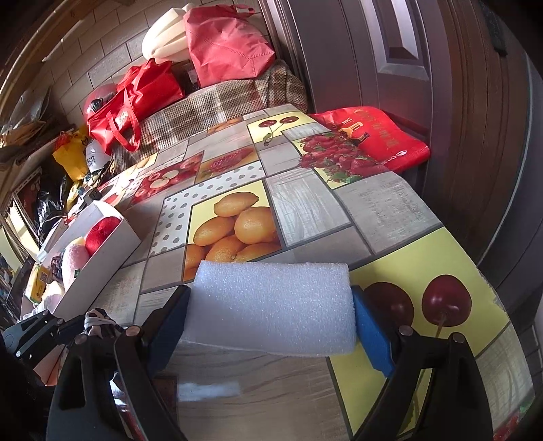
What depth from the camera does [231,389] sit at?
0.10m

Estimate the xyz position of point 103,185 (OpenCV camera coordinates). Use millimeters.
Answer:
(-558, -150, 529)

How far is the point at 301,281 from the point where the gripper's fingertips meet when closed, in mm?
29

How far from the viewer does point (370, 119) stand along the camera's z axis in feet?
1.59

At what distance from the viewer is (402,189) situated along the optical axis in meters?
0.16

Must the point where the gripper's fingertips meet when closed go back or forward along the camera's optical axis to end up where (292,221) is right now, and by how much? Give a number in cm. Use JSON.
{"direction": "forward", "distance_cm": 5.4}

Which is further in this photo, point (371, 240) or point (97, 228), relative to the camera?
point (97, 228)

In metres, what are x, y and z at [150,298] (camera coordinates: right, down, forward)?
(-0.112, 0.064, 0.168)

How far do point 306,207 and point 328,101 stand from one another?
1.861ft

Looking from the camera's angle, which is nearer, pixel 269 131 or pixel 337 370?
pixel 337 370

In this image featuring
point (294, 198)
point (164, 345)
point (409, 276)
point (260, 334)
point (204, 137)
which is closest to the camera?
point (164, 345)

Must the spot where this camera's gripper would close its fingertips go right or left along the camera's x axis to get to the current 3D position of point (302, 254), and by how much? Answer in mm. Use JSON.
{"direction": "right", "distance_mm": 24}

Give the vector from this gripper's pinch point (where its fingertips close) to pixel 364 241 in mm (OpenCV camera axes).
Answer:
(71, -28, 17)

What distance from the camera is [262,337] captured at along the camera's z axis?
9.3cm

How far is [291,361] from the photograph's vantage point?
0.10 meters

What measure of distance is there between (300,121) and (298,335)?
1.259ft

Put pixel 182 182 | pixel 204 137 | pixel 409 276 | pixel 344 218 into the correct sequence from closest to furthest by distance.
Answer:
pixel 409 276
pixel 344 218
pixel 182 182
pixel 204 137

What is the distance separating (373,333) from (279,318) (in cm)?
4.6

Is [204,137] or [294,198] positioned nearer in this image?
[294,198]

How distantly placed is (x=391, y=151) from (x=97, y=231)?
22.52 inches

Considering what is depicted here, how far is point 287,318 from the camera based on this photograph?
9.7 cm

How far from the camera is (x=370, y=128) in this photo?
0.47 meters

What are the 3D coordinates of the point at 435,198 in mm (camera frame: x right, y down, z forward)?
(401, -77, 384)

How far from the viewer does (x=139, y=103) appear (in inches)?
19.20

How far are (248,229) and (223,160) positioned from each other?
7.24 inches

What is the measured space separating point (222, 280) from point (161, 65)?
2.574 ft

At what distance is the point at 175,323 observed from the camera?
0.284 ft
